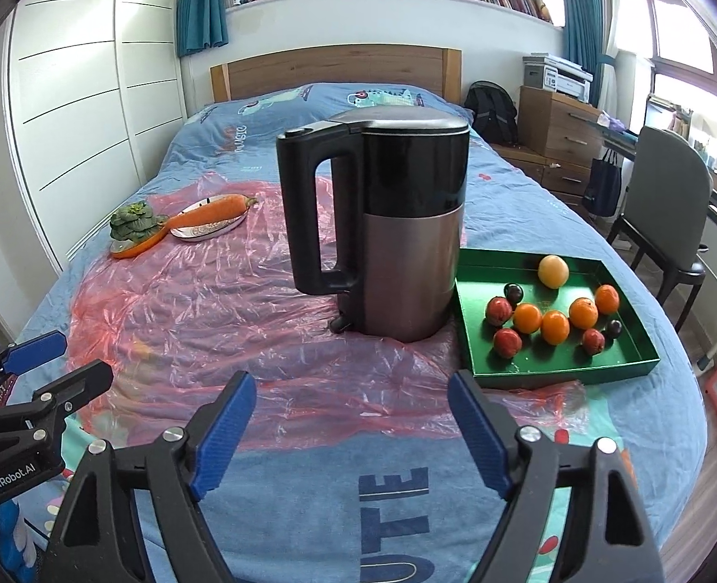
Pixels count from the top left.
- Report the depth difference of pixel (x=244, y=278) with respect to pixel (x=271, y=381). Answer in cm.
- 12.5 cm farther.
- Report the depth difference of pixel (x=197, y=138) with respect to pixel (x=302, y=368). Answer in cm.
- 77.7 cm farther.
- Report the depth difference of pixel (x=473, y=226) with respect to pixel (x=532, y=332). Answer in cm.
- 20.5 cm farther.
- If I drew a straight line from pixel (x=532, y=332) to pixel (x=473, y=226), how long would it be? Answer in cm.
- The distance is about 26.6 cm.
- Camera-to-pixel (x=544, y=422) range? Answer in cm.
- 22.7 cm.
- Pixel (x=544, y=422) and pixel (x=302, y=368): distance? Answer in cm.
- ~25.8 cm
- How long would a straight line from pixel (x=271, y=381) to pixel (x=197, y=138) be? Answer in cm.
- roughly 129.6 cm
